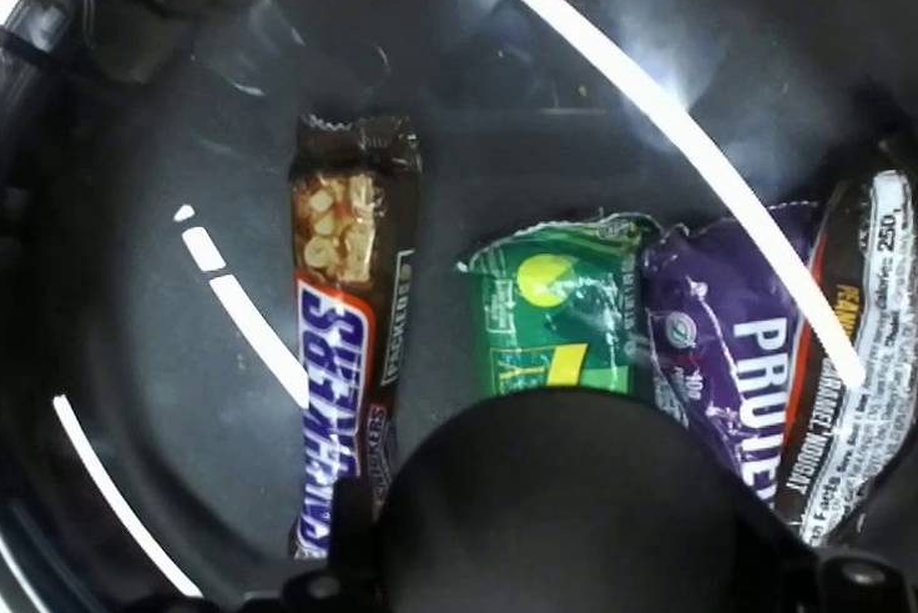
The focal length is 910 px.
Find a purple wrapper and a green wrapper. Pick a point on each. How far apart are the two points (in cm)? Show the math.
Purple wrapper: at (722, 323), depth ≈ 22.4 cm
Green wrapper: at (555, 311), depth ≈ 22.9 cm
Offset across the image ≈ 4.0 cm
Depth offset = 22.9 - 22.4 = 0.5 cm
Distance = sqrt(offset across the image^2 + depth offset^2) = sqrt(4.0^2 + 0.5^2) = 4.0 cm
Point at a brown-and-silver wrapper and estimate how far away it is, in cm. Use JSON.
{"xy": [873, 323], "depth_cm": 22.1}
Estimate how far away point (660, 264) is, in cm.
22.5
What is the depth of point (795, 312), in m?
0.225
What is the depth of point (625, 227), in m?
0.234
